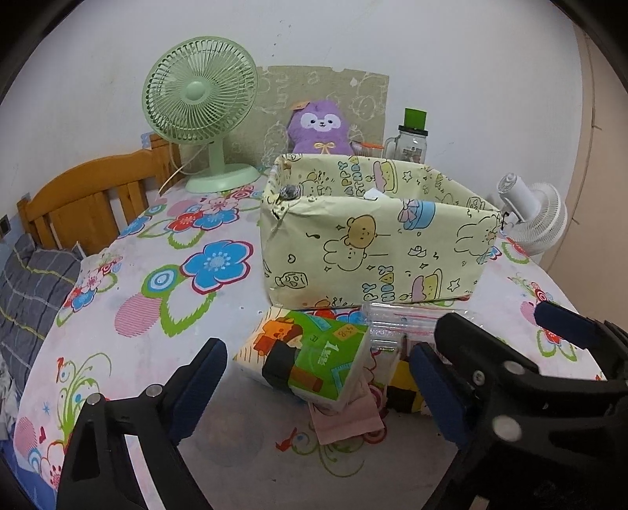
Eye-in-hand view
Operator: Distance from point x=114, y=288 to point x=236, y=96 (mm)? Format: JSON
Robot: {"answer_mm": 351}
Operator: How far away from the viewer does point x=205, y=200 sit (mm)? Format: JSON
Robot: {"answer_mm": 400}
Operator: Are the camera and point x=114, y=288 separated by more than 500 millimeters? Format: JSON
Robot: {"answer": false}
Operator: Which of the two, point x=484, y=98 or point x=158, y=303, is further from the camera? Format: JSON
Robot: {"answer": "point x=484, y=98"}
